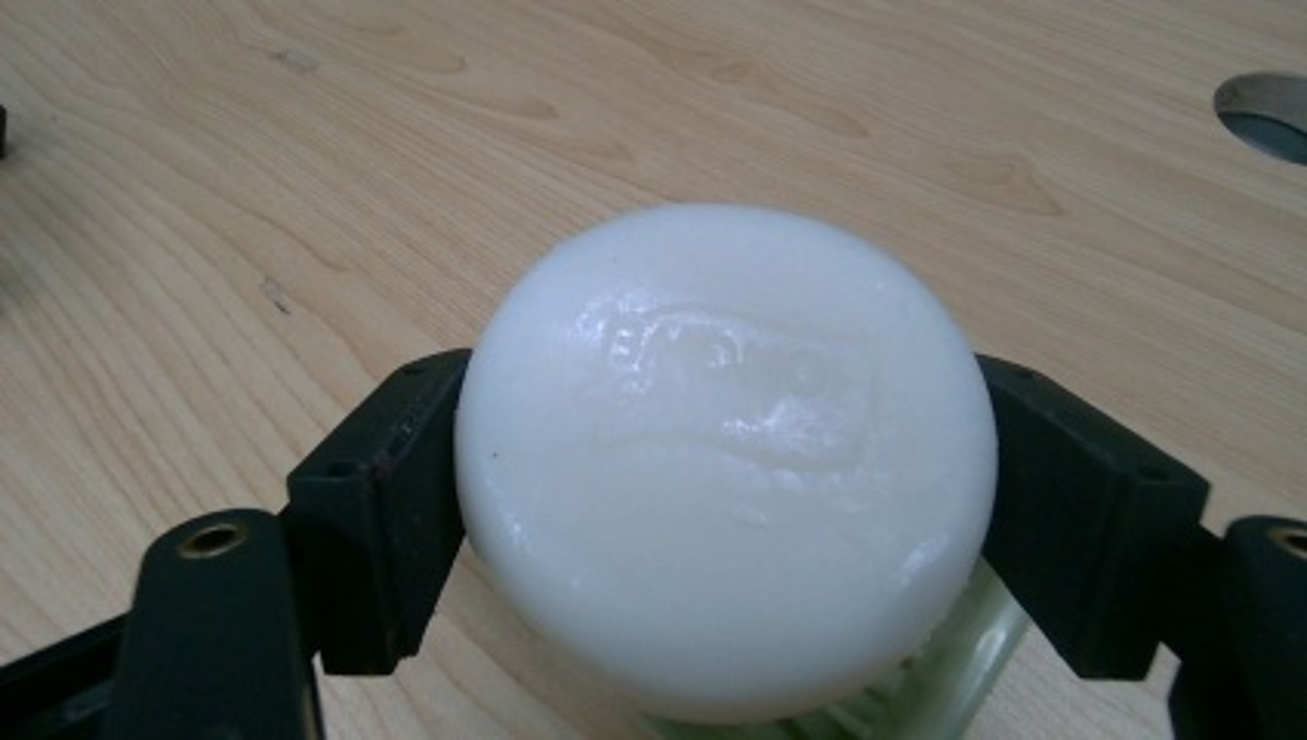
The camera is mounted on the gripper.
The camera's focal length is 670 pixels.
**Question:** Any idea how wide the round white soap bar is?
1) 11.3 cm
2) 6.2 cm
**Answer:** 2

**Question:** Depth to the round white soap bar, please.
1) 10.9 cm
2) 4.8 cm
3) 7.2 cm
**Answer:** 3

